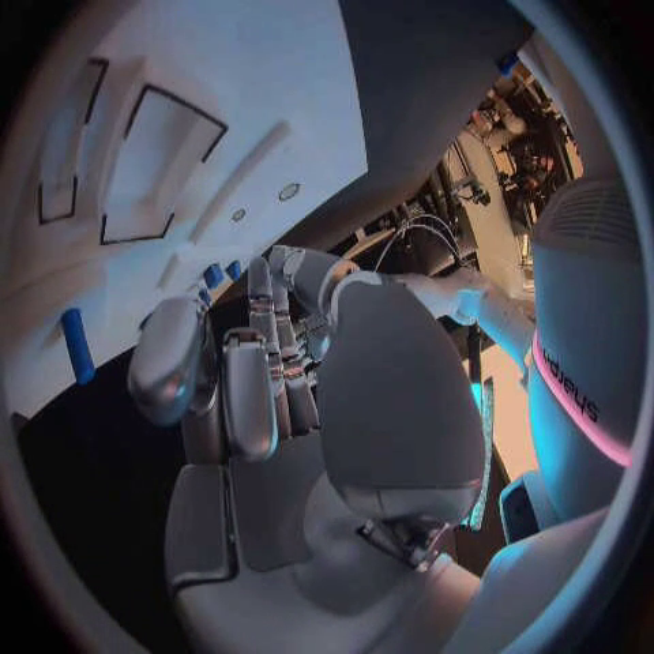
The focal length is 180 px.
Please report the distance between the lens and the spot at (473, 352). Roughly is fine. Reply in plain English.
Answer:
Depth: 51 centimetres.
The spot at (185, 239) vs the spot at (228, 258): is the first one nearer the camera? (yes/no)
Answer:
Yes.
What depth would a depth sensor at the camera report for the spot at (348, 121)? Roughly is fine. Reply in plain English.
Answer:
Looks like 11 centimetres.
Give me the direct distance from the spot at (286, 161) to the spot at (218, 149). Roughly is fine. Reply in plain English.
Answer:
About 6 centimetres, straight-line.
